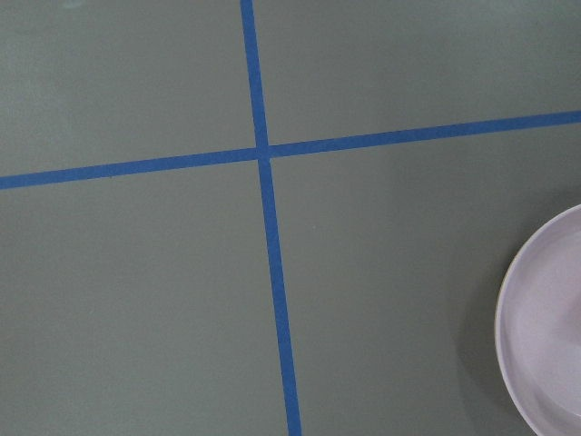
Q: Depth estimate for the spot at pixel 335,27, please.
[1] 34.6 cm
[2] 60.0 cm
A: 1
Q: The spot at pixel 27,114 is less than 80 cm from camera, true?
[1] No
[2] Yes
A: 2
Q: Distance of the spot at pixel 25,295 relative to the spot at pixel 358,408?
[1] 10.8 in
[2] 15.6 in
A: 1
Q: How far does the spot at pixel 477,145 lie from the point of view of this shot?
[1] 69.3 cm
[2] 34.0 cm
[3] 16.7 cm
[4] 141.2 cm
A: 2
